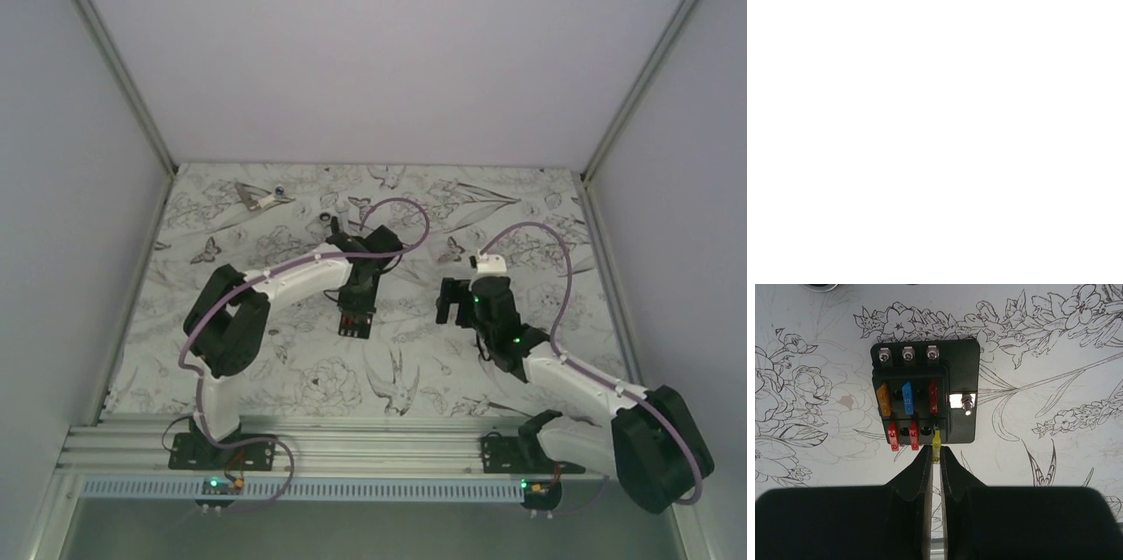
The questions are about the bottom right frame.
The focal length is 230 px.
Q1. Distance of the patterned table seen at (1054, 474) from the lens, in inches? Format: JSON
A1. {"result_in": 8.7}

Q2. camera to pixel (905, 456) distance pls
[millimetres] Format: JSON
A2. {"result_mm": 209}

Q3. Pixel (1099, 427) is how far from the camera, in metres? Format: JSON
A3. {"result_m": 0.185}

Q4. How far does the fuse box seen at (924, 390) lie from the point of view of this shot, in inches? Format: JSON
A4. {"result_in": 5.5}

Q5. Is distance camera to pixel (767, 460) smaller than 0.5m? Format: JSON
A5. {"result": true}

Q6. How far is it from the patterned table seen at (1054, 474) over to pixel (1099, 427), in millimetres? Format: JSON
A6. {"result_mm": 63}

